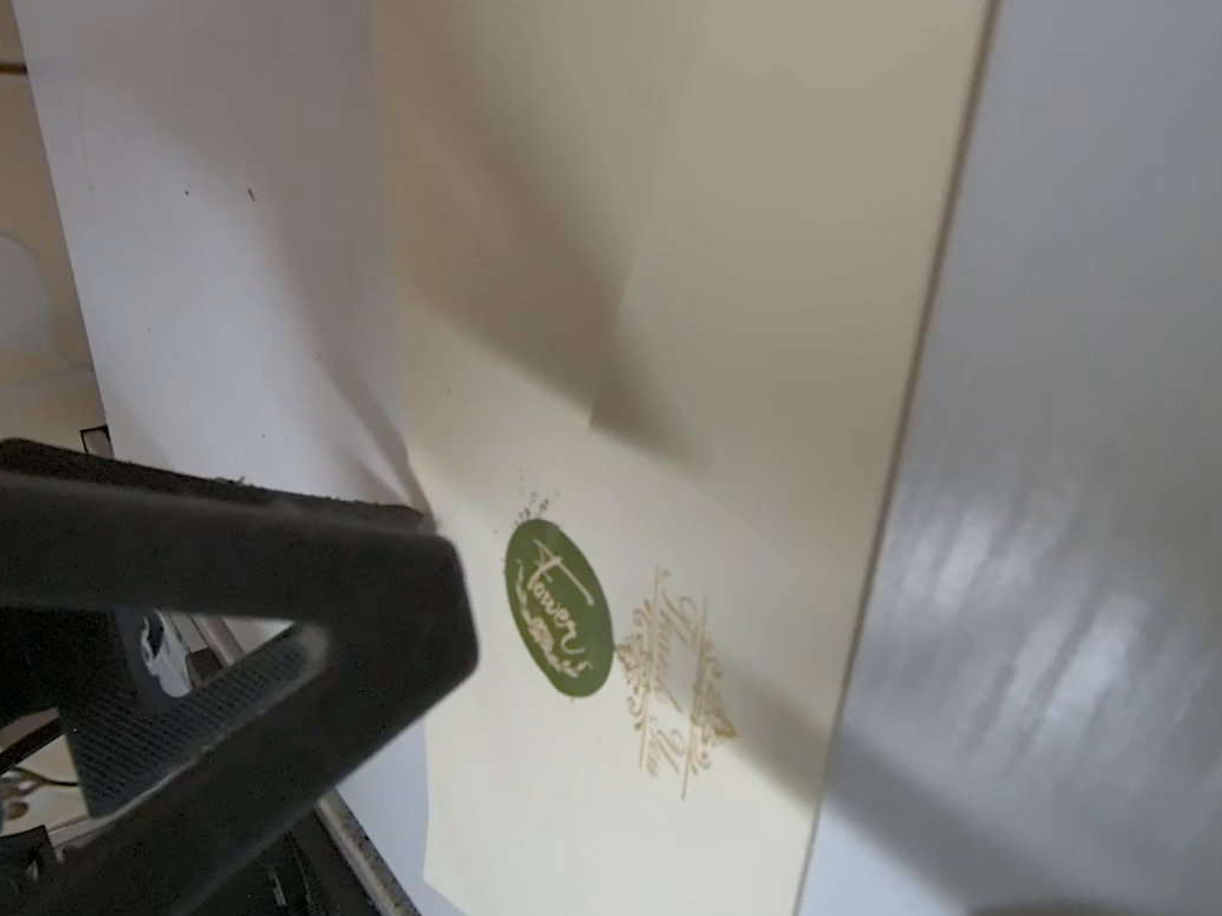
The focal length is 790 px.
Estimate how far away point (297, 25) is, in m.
0.156
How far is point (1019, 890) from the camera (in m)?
0.088
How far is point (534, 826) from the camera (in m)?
0.170
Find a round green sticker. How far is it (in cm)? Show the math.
Pixel: (558, 599)
Opposite edges: (523, 522), (594, 691)
Apparent span = √((594 − 523)² + (691 − 522)²) = 183 px
Physical span ≈ 3.1 cm
Depth = focal length × physical span / apparent span = 790 × 3.1 / 183 = 13.4 cm
